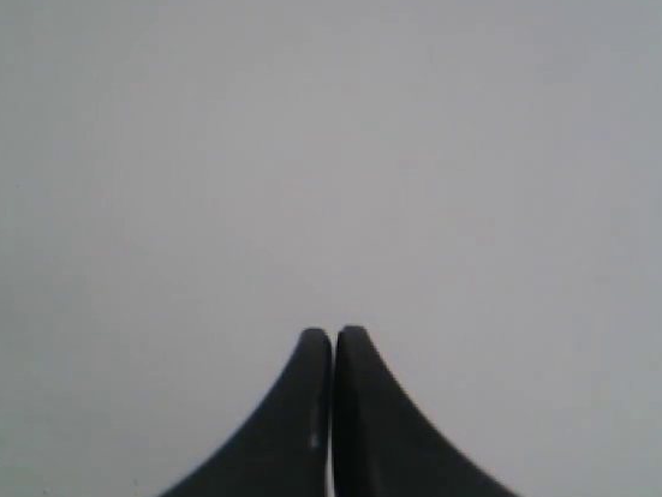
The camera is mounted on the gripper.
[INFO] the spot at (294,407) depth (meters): 0.087
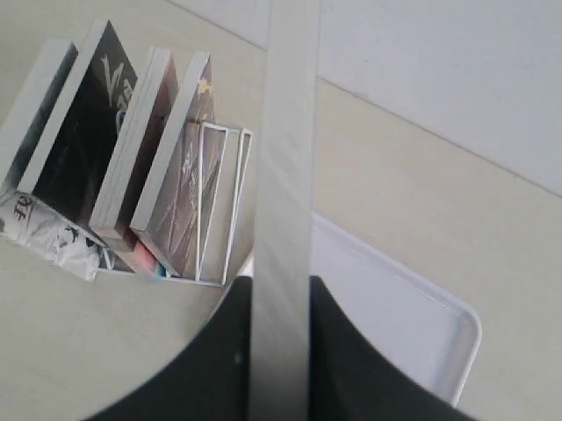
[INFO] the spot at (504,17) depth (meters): 0.382
